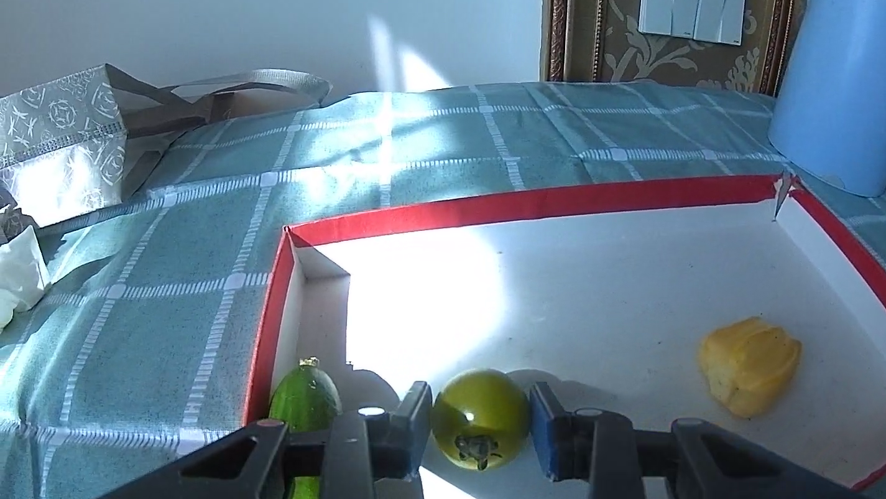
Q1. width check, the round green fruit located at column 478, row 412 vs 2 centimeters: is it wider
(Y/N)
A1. Y

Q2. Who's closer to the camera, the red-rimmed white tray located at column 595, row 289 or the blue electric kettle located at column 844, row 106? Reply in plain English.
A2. Of the red-rimmed white tray located at column 595, row 289 and the blue electric kettle located at column 844, row 106, the shallower in depth is the red-rimmed white tray.

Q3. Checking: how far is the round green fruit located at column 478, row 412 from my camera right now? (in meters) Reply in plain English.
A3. The depth of the round green fruit located at column 478, row 412 is 0.132 meters.

